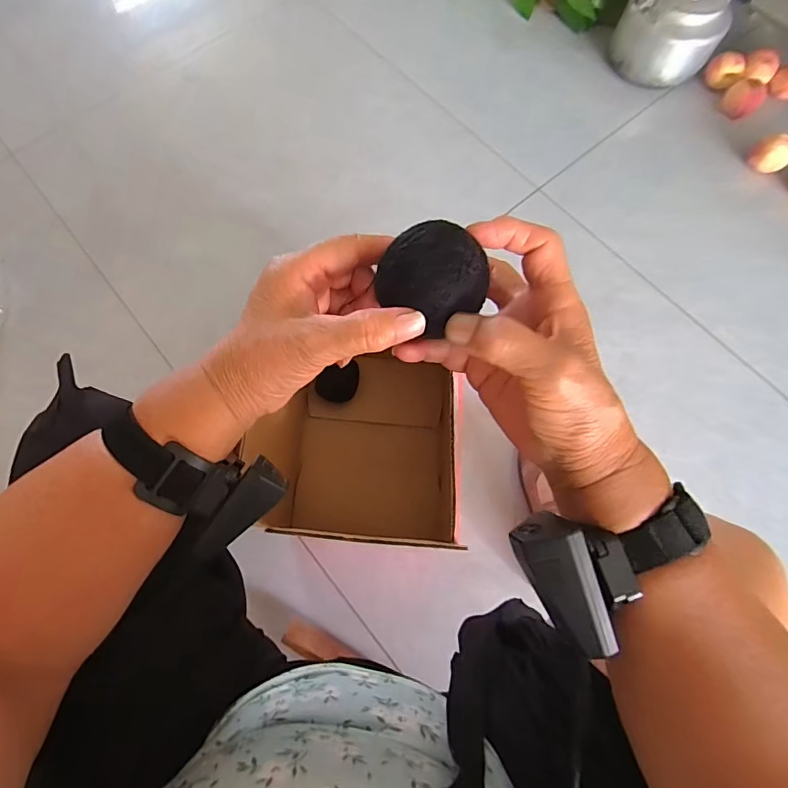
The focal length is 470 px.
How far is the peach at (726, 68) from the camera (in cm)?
102.8
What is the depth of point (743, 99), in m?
0.976
